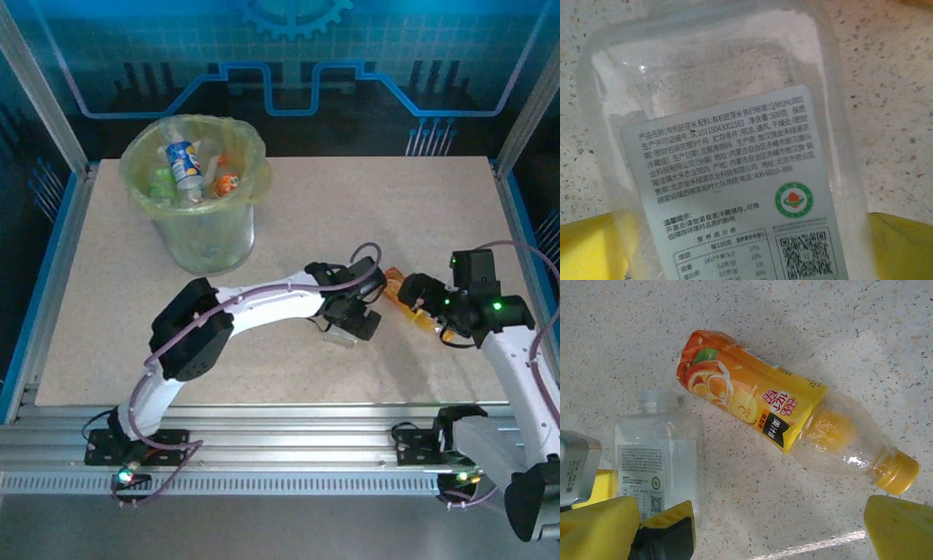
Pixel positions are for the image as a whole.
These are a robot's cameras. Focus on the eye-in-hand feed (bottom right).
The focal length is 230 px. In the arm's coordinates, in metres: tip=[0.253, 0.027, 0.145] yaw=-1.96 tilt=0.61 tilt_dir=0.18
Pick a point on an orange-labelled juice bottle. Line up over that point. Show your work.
Orange-labelled juice bottle: at (758, 405)
Going straight down, the gripper lands at: (800, 463)
Offset right in the picture ~ -0.022 m
Offset up in the picture ~ 0.051 m
Picture right, in the arm's axes = (cos(yaw), sin(yaw)) = (cos(-1.96), sin(-1.96)) = (-0.379, -0.925)
Picture up, in the arm's axes = (-sin(yaw), cos(yaw)) = (0.925, -0.379)
Move = offset right * picture right + offset up * picture up = -0.022 * (-0.379, -0.925) + 0.051 * (0.925, -0.379) = (0.056, 0.001) m
Target = tip + move = (0.253, 0.027) + (0.056, 0.001) = (0.309, 0.028) m
Length of the move = sqrt(0.056**2 + 0.001**2) = 0.056 m
Already lined up (within 0.02 m)? 0.056 >= 0.02, so no
